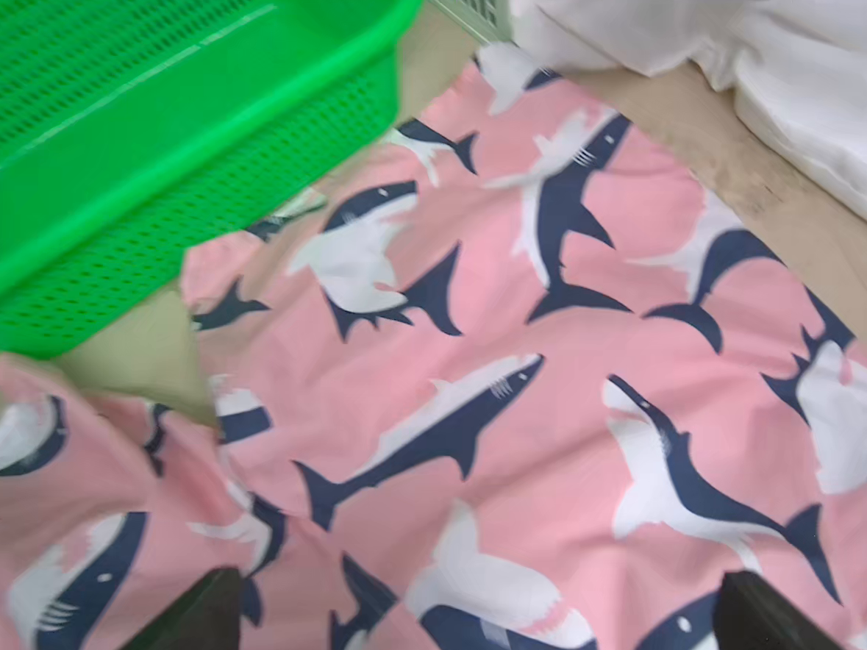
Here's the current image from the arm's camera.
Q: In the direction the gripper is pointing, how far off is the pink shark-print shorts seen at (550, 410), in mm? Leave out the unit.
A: 160
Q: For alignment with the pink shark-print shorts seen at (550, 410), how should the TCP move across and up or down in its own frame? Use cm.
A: 3.2 right and 8.0 down
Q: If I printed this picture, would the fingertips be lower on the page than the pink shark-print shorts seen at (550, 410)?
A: yes
